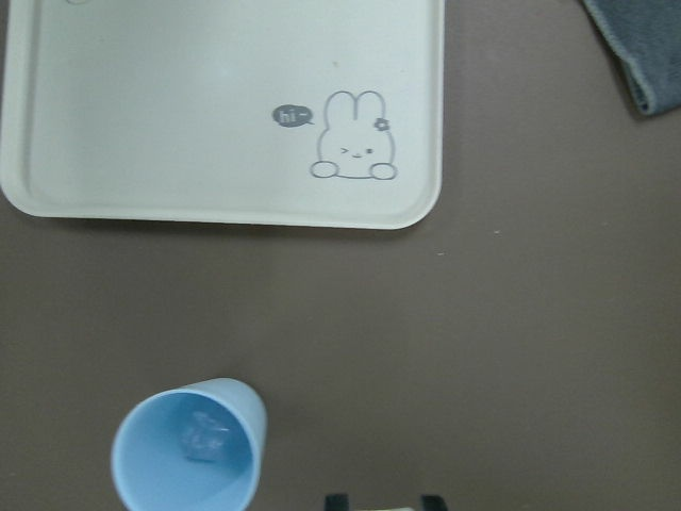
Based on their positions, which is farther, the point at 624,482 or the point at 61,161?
the point at 61,161

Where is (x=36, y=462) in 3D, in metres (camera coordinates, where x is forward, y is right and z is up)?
(0.341, -0.212, -0.145)

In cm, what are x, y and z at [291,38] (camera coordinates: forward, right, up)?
(35.3, -3.6, 15.4)

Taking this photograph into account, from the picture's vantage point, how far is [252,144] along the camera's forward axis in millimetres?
349

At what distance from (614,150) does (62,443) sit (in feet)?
1.426

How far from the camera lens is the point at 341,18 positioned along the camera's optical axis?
0.353 m

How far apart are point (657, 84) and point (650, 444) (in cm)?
24.2

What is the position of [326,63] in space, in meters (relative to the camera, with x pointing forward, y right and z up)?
(0.351, -0.011, 0.136)

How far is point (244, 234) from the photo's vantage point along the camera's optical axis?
0.346 metres

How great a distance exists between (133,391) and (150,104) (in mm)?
203

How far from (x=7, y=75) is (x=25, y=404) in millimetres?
235

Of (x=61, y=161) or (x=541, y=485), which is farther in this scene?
(x=61, y=161)

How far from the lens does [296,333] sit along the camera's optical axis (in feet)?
1.118

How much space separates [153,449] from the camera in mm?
293

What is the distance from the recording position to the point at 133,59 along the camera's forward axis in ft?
1.167

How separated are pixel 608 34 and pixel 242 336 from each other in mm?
329

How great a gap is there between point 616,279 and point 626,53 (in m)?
0.155

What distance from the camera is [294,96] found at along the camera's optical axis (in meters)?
0.350

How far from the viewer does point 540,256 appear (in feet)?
1.112

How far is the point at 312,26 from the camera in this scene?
0.353 m
